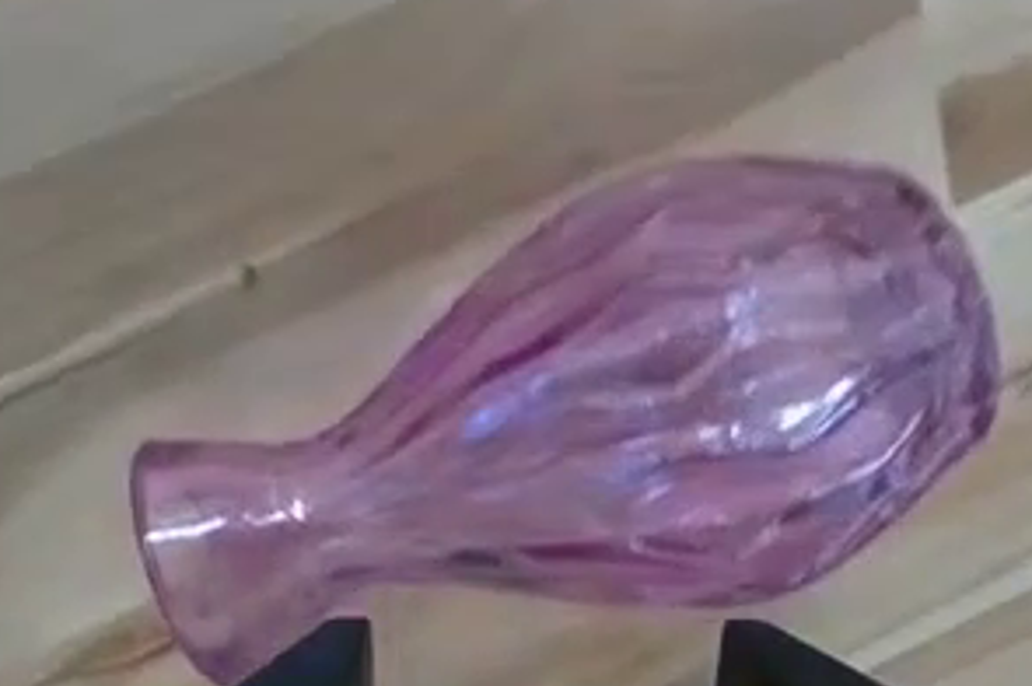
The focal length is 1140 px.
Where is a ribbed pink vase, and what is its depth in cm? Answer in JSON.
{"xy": [687, 397], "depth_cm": 13.5}
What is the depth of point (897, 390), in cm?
13.4
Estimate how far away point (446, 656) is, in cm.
20.3
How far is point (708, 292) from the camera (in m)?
0.133
